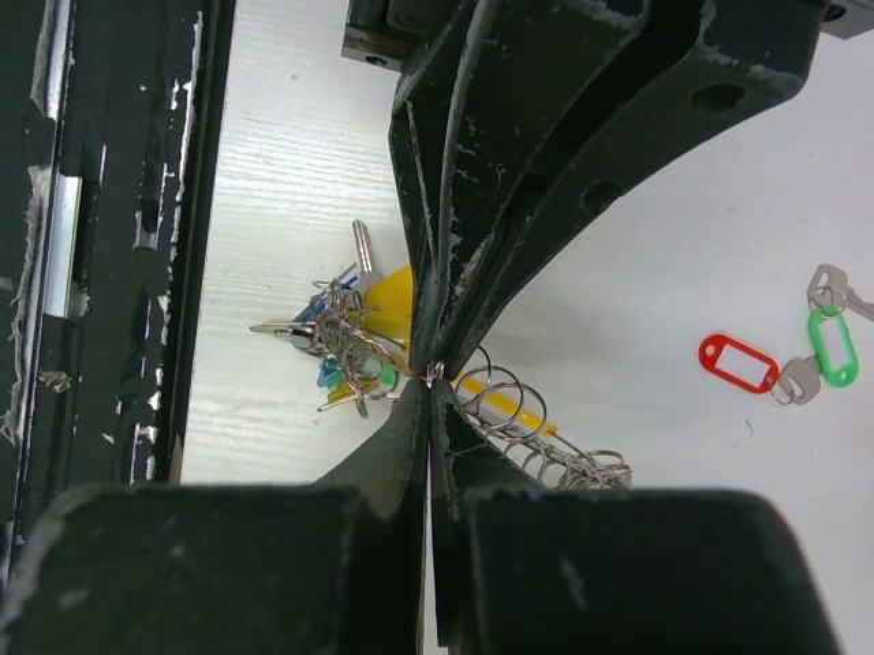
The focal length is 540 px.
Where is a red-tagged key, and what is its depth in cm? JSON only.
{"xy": [724, 355], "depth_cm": 29.4}
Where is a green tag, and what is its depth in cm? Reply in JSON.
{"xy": [833, 344], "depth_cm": 30.0}
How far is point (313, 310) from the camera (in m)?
0.263
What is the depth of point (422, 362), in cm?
15.2
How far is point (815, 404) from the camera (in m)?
0.302
